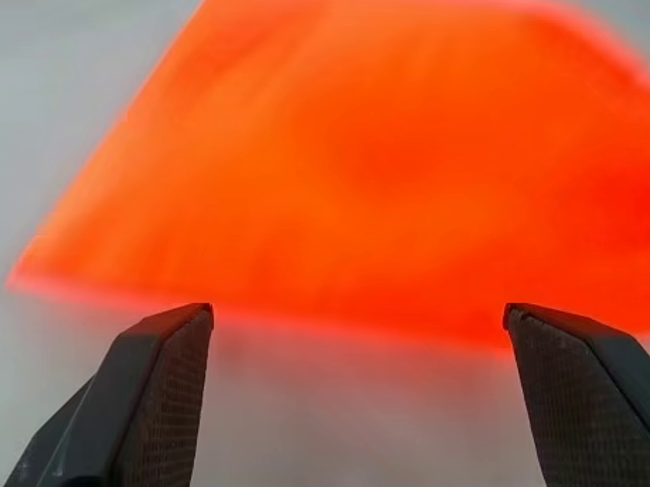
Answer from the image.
What's the camera depth reading for the spot at pixel (530, 354) in meters?
0.093 metres
farther from camera: the spot at pixel (548, 432) than the spot at pixel (74, 433)?
Yes
Where along the depth axis is the spot at pixel (43, 218), counting from the camera in meters?
0.152 metres
Work out how far the spot at pixel (130, 395) is from the camera's viewpoint. Answer in meters.
0.065 metres
